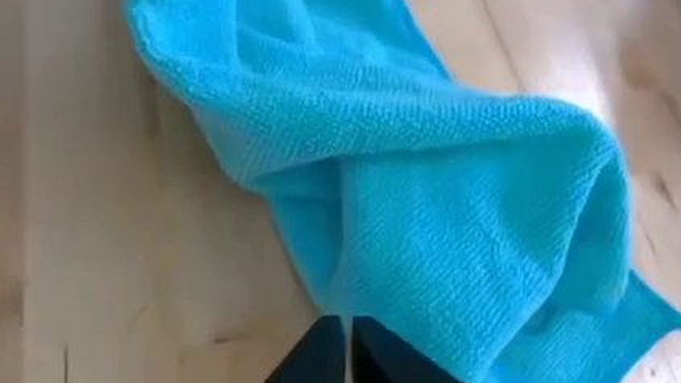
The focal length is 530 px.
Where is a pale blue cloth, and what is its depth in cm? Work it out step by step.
Location: (443, 187)
Endpoints: (311, 293), (457, 84)
Span in the image = √((457 − 311)² + (293 − 84)²) = 255 px
Actual span ≈ 8.4 cm
Distance = focal length × actual span ÷ span in the image = 530 × 8.4 ÷ 255 = 17.5 cm
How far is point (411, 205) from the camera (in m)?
0.158
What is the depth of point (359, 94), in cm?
15.1
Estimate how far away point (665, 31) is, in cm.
34.6
